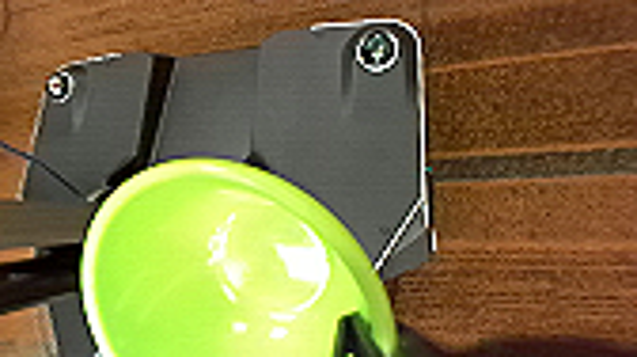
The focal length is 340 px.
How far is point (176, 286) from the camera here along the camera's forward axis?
0.15m

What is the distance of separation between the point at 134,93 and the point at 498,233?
2.241 ft

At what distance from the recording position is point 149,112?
0.55m

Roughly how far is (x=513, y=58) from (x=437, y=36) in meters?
0.15

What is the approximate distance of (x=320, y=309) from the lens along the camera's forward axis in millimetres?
148

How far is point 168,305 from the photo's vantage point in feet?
0.48

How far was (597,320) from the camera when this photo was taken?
1.941 ft

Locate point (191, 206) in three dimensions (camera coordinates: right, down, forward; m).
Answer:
(-0.056, 0.013, 0.151)

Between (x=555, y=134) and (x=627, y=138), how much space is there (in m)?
0.11

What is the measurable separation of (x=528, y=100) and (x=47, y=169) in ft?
2.77

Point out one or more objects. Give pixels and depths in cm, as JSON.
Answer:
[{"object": "yellow-green bowl", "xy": [240, 271], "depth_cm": 15.9}]

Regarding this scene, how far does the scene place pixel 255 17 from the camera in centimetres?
81.3

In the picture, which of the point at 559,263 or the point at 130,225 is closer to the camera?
the point at 130,225

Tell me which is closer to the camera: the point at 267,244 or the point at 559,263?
the point at 267,244

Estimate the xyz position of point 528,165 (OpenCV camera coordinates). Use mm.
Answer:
(394, -25, 639)

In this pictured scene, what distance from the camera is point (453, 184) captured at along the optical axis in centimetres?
66.8

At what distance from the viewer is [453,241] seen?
65.9cm

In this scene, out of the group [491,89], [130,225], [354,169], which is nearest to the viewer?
[130,225]
